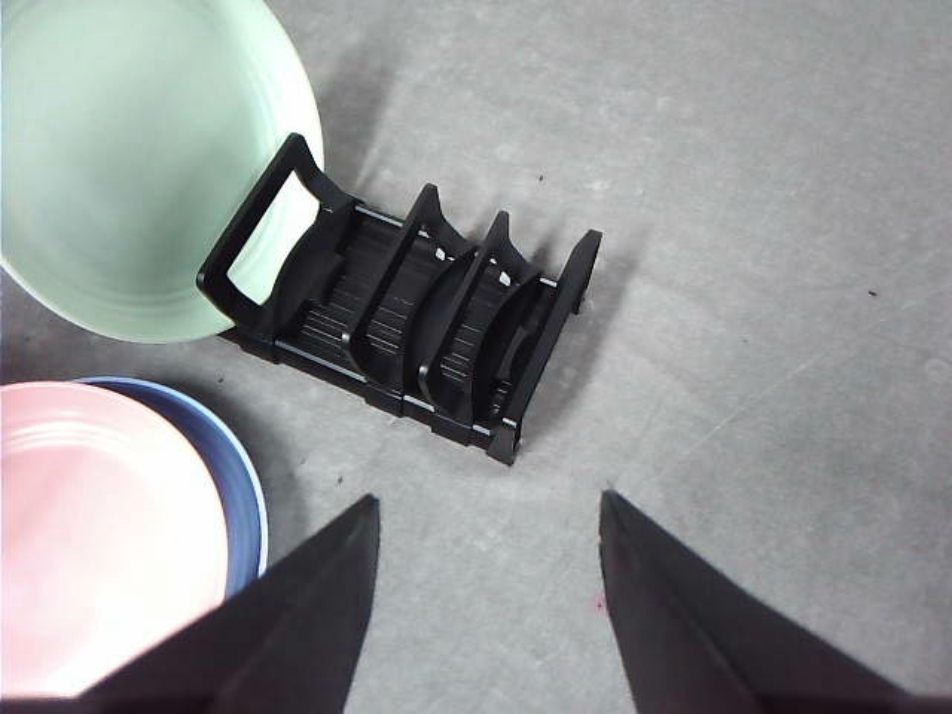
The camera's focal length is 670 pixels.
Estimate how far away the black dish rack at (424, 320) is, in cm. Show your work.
Real span ≈ 17.9 cm
Edges: (238, 211), (552, 347)
Apparent span = √((552 − 238)² + (347 − 211)²) = 342 px
Distance from the camera = focal length × real span ÷ apparent span = 670 × 17.9 ÷ 342 = 35.1 cm
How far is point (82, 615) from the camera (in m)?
0.35
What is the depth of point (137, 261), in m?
0.35
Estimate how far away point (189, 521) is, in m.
0.37
